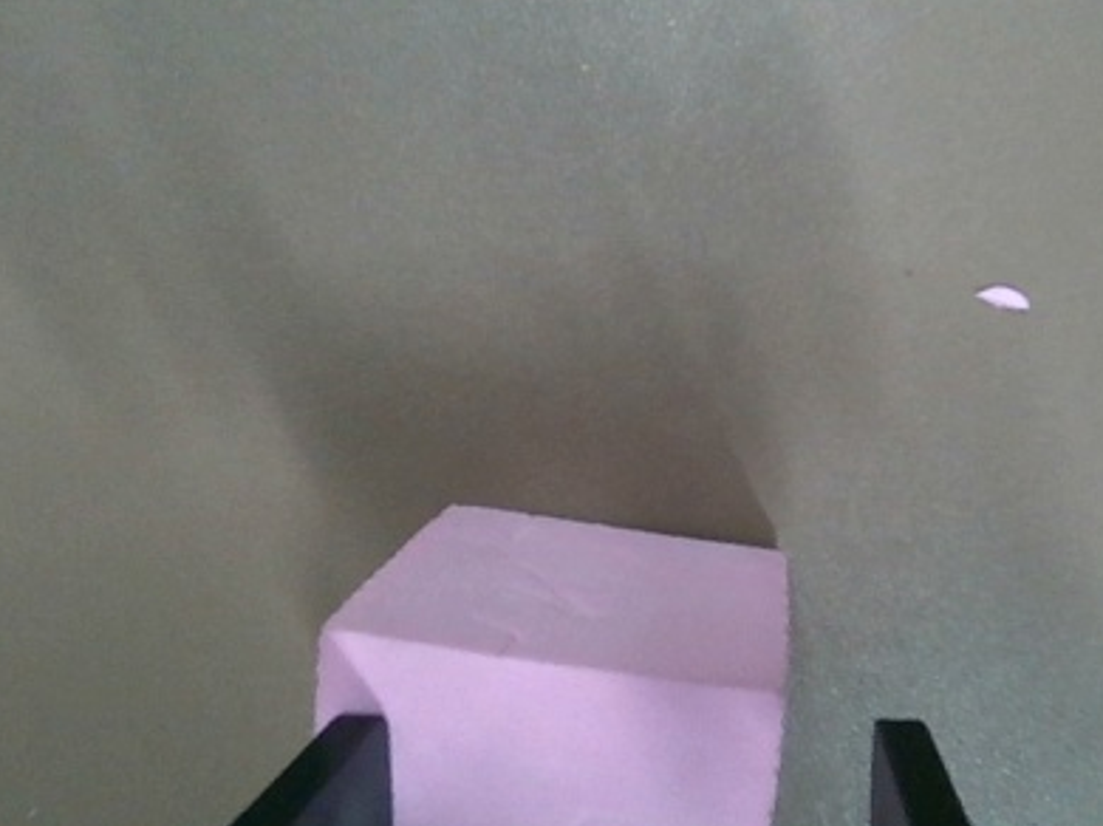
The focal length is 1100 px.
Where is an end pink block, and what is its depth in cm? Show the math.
Pixel: (572, 680)
Endpoints: (395, 763), (771, 814)
Apparent size = √((771 - 395)² + (814 - 763)²) = 379 px
True size ≈ 5.1 cm
Depth = focal length · true size / apparent size = 1100 · 5.1 / 379 = 14.8 cm
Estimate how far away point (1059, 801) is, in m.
0.22
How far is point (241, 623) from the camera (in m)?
0.21
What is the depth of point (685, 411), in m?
0.20
